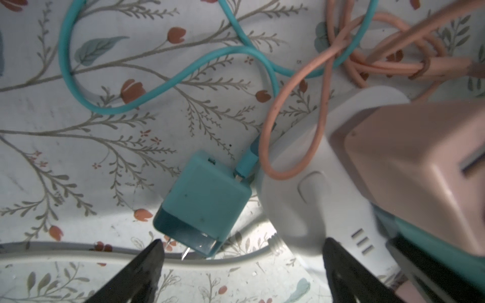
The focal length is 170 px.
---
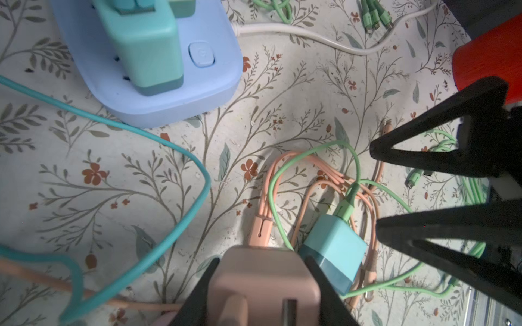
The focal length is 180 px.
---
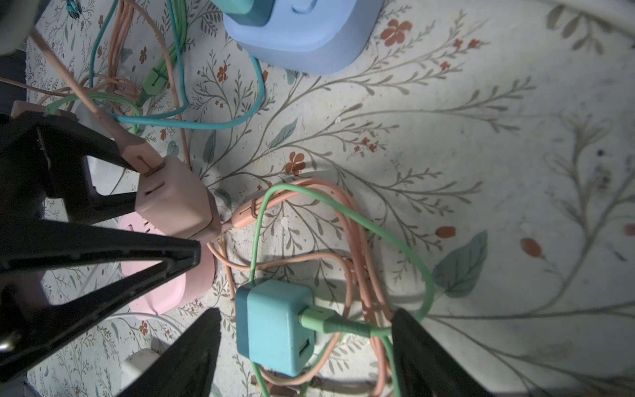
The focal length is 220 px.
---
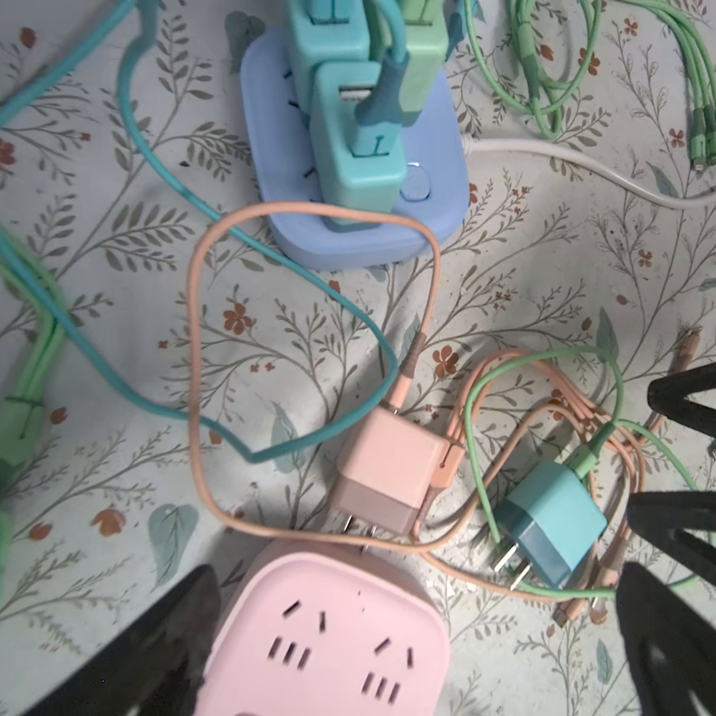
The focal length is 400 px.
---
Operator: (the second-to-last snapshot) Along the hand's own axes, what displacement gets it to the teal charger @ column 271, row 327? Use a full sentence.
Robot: Relative to the jaws and in their own frame, the teal charger @ column 271, row 327 is 1.8 cm left, 3.3 cm down and 1.9 cm forward.
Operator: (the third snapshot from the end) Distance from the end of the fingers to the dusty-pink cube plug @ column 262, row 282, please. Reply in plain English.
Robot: Distance from the fingertips to the dusty-pink cube plug @ column 262, row 282: 3.1 cm.
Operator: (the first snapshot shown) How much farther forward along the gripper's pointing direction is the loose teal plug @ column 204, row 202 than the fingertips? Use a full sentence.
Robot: Along the gripper's pointing direction, the loose teal plug @ column 204, row 202 lies ahead of the fingertips by 1.0 cm.
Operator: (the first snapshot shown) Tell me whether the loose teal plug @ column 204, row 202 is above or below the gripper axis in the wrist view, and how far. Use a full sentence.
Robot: The TCP, moving up or down in the tool frame to center on the loose teal plug @ column 204, row 202, needs to go 2.3 cm up.
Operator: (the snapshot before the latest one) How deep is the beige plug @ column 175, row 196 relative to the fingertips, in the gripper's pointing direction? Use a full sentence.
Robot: Counting only the direction the gripper points, the beige plug @ column 175, row 196 is ahead of the jaw tips by 5.1 cm.
